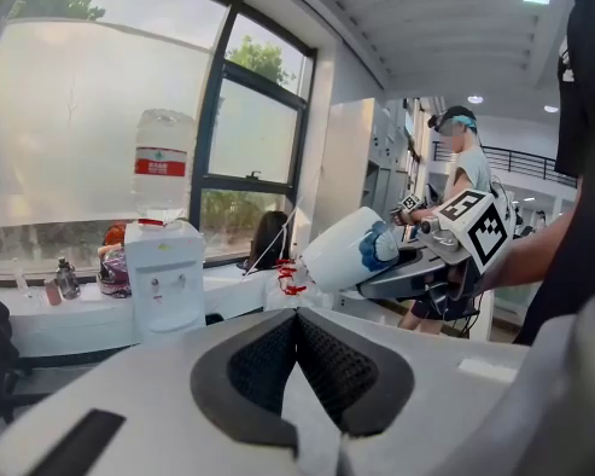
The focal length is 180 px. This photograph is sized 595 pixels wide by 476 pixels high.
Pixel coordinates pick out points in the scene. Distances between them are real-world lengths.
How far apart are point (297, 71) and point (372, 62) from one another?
3.213 feet

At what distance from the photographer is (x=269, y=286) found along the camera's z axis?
130.6cm

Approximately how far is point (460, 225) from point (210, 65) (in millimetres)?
1525

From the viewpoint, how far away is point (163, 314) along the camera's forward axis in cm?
68.6

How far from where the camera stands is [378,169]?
1.39 m

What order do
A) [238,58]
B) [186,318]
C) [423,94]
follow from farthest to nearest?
[423,94] → [238,58] → [186,318]

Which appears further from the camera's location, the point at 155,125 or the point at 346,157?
the point at 346,157

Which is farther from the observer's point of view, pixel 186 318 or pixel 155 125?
pixel 186 318

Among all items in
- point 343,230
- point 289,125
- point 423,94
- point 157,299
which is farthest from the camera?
point 423,94

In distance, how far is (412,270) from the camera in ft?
0.62

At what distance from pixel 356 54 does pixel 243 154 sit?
172.6 centimetres

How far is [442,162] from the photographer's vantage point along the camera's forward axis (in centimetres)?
517.1

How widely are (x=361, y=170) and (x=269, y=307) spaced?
45.60 inches

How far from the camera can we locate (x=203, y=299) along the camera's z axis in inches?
31.59

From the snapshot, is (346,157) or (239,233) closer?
(346,157)

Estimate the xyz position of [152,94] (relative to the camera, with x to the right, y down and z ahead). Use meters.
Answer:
(-0.914, -0.862, 0.746)

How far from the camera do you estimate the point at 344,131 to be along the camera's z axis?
127.8 centimetres

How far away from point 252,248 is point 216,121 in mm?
1018

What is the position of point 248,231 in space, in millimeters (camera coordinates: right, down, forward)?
(-458, -57, 1658)

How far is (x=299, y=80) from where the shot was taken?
1460 millimetres

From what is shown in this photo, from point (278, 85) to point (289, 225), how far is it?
1.26 meters

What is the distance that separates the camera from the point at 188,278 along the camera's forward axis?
724 mm

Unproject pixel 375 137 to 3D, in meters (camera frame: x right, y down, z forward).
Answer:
(0.603, -0.756, 1.195)
